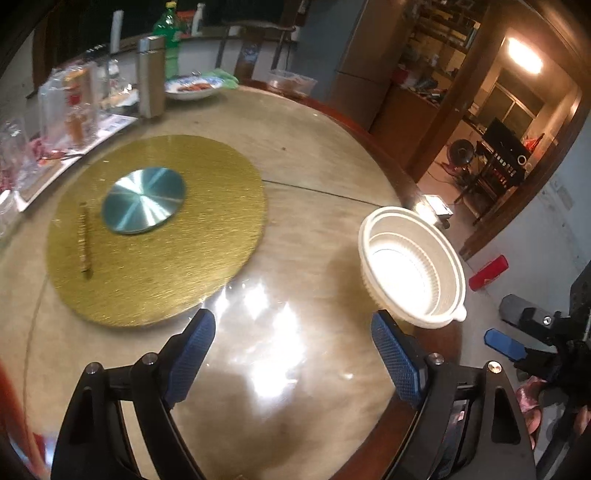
Operator: The gold round mat seen at column 155, row 229 from the spot at column 234, row 166, distance, in inches? Reply in plain English.
Robot: Roughly 5.9 inches in a straight line.
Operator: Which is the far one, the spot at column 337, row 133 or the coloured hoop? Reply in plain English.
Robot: I can't find the coloured hoop in this picture.
Operator: Estimate the camera's range to the metal disc. Give it in inches. Reply in plain English.
Robot: Depth: 9.3 inches.
Operator: Please tell me whether the spot at column 443, row 211 or the spot at column 406, row 423 is farther from the camera. Reply in plain English.
Robot: The spot at column 443, row 211 lies farther out.
